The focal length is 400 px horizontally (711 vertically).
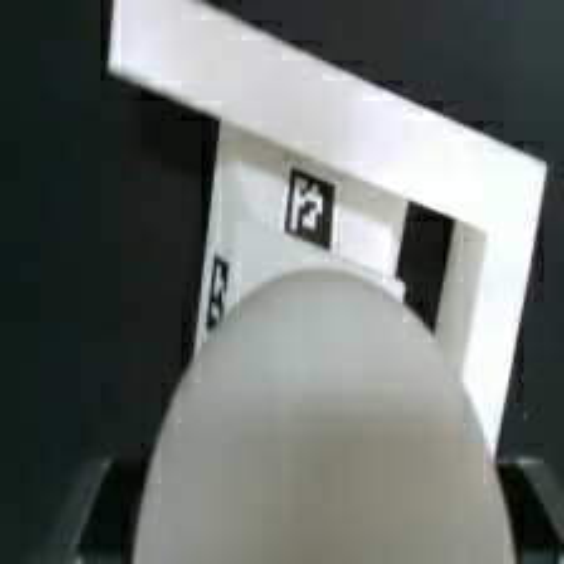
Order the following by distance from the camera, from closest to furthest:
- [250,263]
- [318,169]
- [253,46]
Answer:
[250,263] < [253,46] < [318,169]

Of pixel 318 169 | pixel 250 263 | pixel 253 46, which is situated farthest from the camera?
pixel 318 169

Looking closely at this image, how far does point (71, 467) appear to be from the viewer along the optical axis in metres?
0.199

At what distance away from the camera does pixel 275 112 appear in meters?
0.153

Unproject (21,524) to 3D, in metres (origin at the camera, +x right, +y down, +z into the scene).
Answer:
(-0.134, 0.071, 0.202)

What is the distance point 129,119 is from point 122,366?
0.067m

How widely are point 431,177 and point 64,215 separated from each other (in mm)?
164

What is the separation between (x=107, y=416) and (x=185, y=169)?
0.079 m

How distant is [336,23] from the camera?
0.591 feet

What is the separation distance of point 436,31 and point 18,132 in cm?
19.2

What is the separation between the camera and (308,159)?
17.2cm

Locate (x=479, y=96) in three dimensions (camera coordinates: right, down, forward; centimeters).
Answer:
(9.0, -4.7, 18.6)

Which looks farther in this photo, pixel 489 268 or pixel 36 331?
pixel 36 331

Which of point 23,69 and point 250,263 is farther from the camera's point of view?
point 23,69

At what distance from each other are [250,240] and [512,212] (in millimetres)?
109

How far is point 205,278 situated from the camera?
0.180 meters

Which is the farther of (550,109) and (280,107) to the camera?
(550,109)

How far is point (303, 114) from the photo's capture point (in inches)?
6.06

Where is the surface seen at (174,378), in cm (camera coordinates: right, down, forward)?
(-5.5, 2.8, 19.6)

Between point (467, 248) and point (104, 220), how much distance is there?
0.165 m

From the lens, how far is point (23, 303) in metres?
0.190

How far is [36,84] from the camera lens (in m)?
0.179

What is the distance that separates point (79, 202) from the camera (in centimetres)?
18.5
